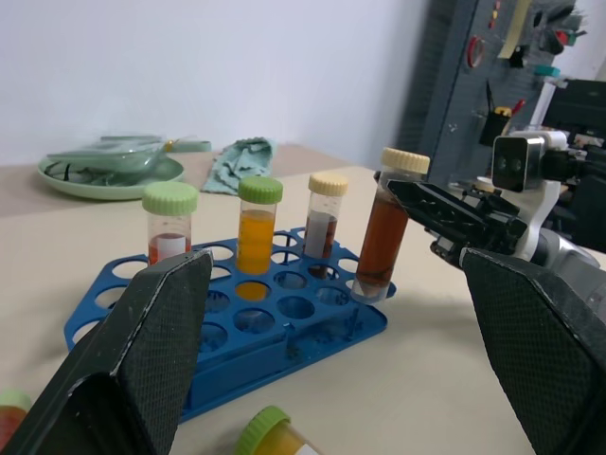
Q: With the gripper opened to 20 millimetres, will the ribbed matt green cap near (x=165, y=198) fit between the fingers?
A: No.
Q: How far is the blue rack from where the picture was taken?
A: 235 millimetres.
